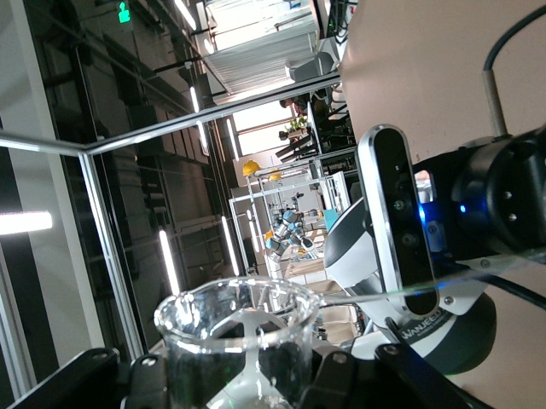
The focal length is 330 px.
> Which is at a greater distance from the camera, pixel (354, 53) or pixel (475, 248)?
Pixel (354, 53).
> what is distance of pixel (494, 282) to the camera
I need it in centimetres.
19.9 cm.
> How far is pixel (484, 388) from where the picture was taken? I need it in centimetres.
64.6 cm.
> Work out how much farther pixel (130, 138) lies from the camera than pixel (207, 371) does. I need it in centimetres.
130.2 cm.
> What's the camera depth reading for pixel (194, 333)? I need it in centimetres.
12.3 cm.
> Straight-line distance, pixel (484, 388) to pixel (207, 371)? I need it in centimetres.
76.8 cm.
